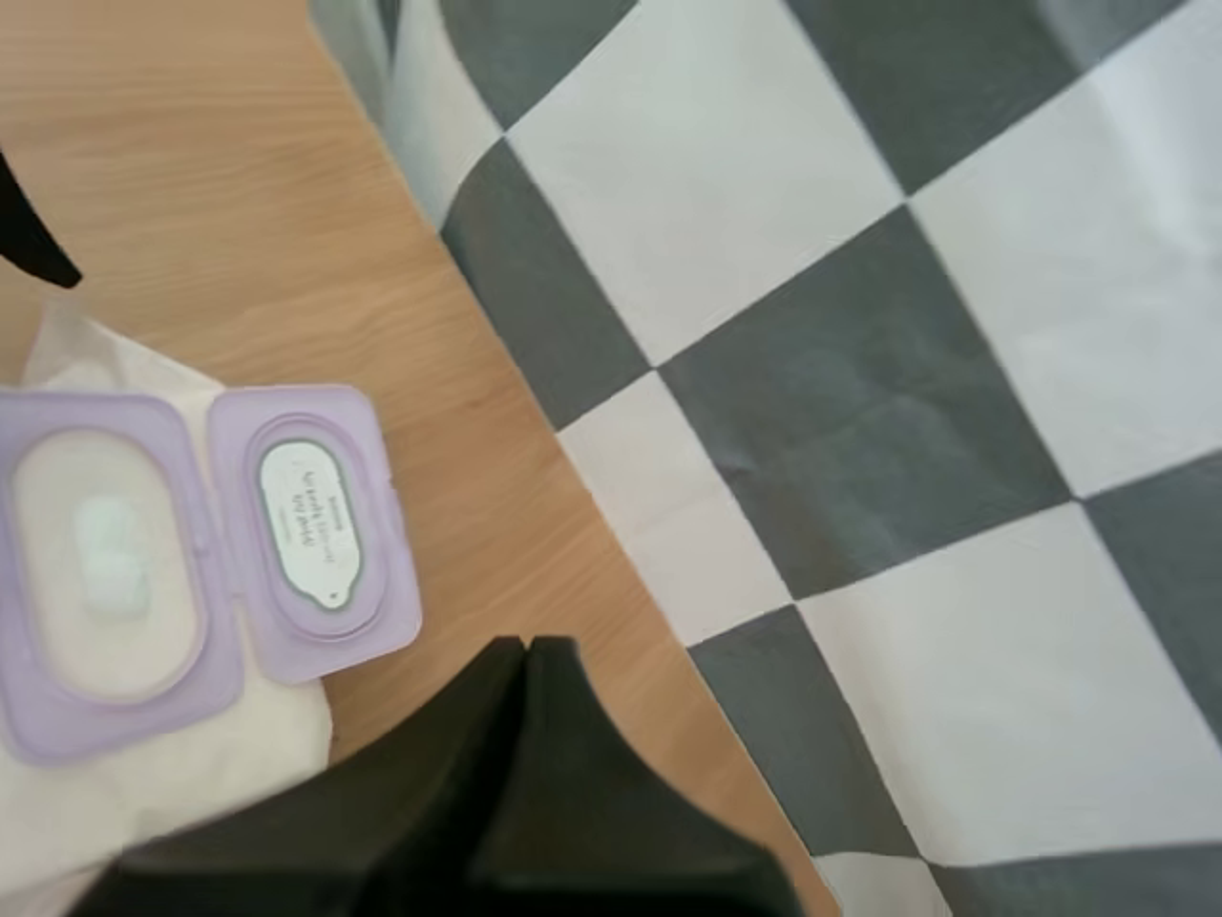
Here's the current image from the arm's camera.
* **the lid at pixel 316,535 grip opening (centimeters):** 6.8
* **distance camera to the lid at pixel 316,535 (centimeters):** 28.6
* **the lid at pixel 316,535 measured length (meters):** 0.111
